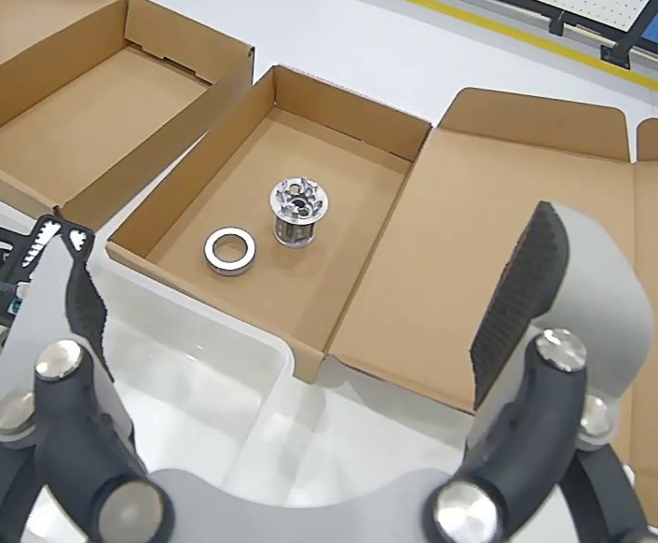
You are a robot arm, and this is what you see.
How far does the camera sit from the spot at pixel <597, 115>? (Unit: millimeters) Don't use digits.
four hundred eleven millimetres
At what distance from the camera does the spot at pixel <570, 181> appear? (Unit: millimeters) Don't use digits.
four hundred thirty millimetres
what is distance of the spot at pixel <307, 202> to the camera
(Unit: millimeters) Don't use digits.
four hundred thirty-nine millimetres
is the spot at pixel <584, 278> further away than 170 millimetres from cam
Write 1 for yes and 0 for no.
0
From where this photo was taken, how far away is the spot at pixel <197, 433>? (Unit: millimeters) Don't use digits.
three hundred seventy-five millimetres
